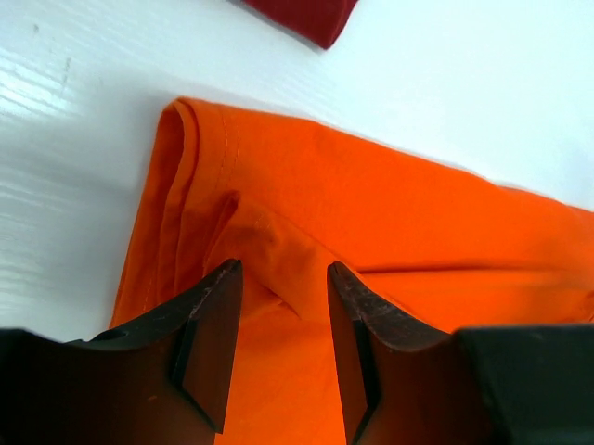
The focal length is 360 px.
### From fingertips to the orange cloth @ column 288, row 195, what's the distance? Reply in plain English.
Around 1.6 inches, I'd say.

